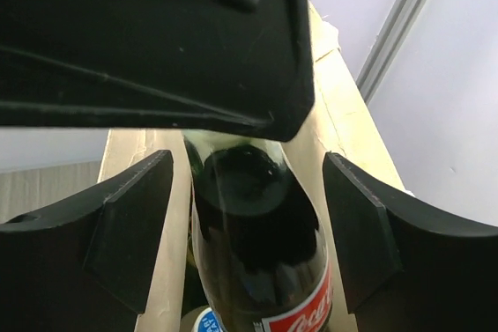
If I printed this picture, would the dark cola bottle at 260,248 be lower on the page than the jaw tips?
yes
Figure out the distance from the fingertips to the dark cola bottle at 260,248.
4.6cm
